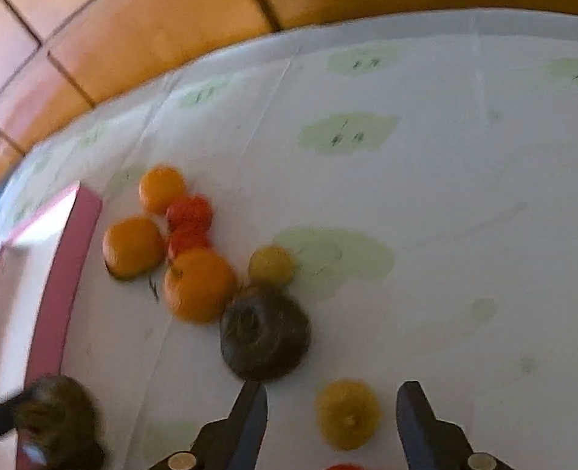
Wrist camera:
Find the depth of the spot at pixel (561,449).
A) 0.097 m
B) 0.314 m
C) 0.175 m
A) 0.097 m
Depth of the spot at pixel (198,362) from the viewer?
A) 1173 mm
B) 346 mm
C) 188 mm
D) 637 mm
C) 188 mm
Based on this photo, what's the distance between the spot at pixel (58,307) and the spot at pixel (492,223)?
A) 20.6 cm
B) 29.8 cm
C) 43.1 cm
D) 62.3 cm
B) 29.8 cm
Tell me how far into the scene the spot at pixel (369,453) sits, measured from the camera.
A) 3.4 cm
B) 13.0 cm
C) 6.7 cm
B) 13.0 cm
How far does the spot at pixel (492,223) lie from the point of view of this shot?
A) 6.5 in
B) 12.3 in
A) 6.5 in
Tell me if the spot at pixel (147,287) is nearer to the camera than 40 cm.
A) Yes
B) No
A) Yes
